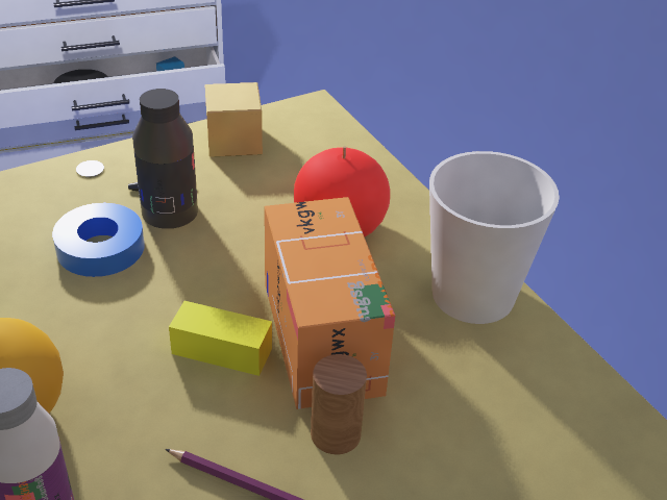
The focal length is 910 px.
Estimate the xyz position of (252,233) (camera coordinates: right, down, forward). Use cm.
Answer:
(-6.7, -1.3, 74.9)

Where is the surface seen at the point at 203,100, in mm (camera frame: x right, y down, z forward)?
(-313, -361, 2194)

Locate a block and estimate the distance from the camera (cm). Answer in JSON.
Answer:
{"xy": [221, 338], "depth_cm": 62.0}

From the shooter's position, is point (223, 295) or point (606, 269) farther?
point (606, 269)

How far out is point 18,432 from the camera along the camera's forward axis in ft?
1.507

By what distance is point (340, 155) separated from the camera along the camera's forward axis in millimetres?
714

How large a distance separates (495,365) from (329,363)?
0.145 metres

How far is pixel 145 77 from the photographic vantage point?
2.107 meters

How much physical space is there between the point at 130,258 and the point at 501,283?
28.5 cm

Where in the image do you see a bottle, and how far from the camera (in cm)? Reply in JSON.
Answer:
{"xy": [165, 161], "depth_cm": 70.7}

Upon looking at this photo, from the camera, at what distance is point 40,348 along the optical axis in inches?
22.12

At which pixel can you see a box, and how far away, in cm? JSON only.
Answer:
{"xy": [325, 293], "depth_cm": 58.4}

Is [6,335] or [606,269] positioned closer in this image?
[6,335]

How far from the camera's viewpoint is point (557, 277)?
2103 millimetres

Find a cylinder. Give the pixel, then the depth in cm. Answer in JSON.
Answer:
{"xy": [338, 403], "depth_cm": 55.1}

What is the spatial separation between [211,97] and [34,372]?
0.347 m

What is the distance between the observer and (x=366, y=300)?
580 mm

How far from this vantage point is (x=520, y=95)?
2.721 m

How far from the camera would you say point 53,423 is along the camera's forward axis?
0.485 m

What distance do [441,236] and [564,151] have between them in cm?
196.1
